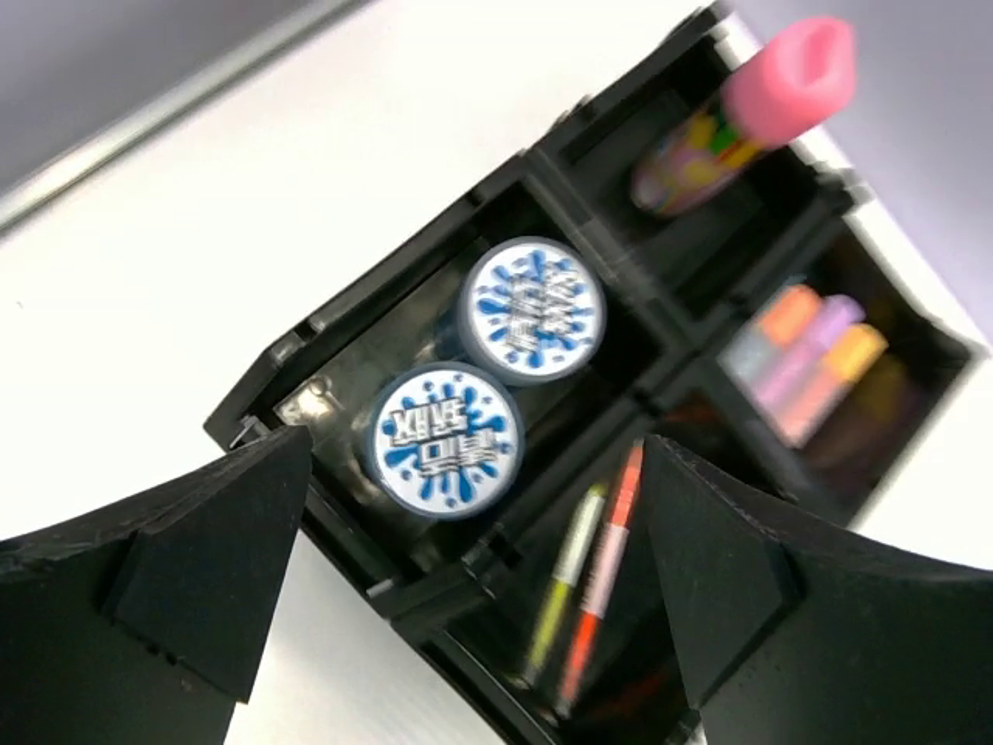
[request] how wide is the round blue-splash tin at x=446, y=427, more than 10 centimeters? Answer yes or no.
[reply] No.
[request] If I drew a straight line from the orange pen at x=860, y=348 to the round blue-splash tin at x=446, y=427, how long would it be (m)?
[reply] 0.286
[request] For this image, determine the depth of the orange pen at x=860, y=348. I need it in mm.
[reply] 380
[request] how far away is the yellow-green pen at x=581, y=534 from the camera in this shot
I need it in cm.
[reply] 32.4
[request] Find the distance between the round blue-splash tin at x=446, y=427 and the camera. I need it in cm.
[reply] 24.6
